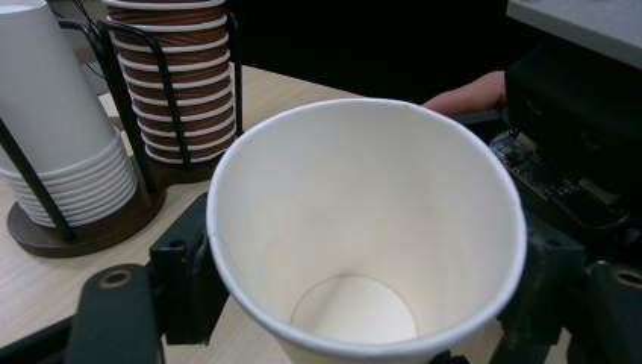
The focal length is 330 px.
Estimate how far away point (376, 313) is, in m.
0.140
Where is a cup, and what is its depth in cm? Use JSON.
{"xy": [364, 249], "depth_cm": 13.9}
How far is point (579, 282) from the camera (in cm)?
6.7
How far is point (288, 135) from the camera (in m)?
0.094
